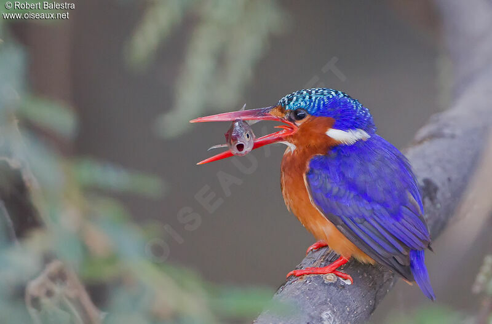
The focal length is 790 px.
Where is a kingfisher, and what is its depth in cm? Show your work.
Position in the image: (345, 184)
Opposite edges: (277, 102), (434, 298)
Size in pixels = √((434 - 277)² + (298 - 102)²) = 251 px
Physical size ≈ 9.3 cm
Depth = focal length × physical size / size in pixels = 790 × 9.3 / 251 = 29.3 cm
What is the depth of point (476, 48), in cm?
39.5
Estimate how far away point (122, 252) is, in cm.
25.0
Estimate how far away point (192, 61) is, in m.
0.331
